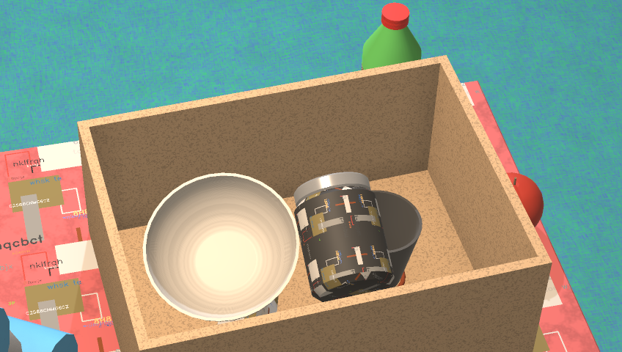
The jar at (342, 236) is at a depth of 5.0 feet.
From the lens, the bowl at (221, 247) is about 5.3 feet away.
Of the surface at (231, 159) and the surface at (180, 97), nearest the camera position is the surface at (231, 159).
